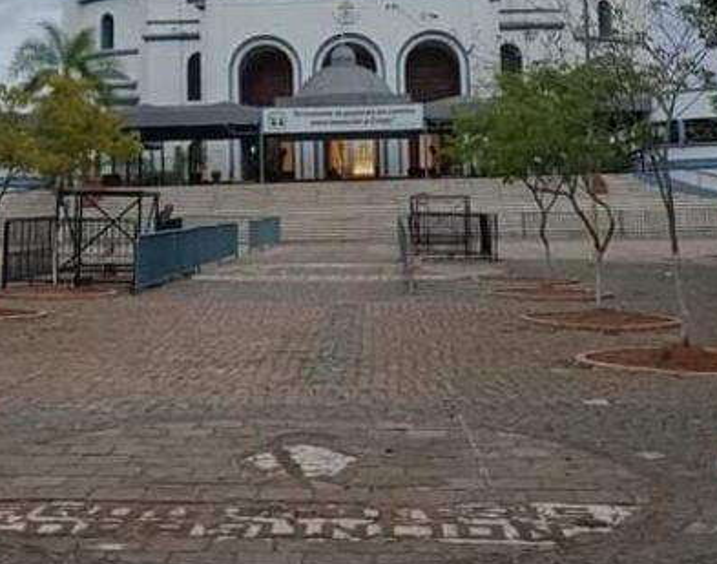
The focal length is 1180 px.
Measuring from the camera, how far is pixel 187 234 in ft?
78.5

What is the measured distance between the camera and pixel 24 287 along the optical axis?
21.5 meters

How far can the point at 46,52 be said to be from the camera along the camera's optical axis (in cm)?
5676

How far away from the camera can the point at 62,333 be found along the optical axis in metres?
14.4

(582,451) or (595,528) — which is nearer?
(595,528)

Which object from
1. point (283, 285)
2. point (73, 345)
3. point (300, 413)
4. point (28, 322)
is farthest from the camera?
point (283, 285)

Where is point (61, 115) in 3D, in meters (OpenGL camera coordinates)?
(-6.35, 3.55, -24.96)

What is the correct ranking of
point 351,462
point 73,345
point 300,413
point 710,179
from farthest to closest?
point 710,179 > point 73,345 > point 300,413 > point 351,462

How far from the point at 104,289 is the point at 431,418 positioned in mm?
13573

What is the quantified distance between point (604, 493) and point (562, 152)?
11.8 m

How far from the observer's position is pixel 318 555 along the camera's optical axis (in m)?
5.22

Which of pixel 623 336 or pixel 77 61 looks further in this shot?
pixel 77 61

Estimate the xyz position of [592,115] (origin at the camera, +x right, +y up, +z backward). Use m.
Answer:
(2.93, 2.09, -14.67)

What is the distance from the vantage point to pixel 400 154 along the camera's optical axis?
60410 millimetres

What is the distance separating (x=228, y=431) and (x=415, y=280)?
14.5 meters

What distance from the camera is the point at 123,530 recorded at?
5645mm

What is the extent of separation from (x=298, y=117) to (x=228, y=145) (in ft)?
37.9

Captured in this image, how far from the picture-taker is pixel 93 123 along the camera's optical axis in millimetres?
35636

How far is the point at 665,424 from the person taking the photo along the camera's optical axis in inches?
327

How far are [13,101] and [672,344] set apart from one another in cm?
992

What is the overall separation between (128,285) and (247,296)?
130 inches

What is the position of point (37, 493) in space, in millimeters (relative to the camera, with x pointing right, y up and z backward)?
(-1688, -1107, -6305)

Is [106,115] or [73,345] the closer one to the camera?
[73,345]
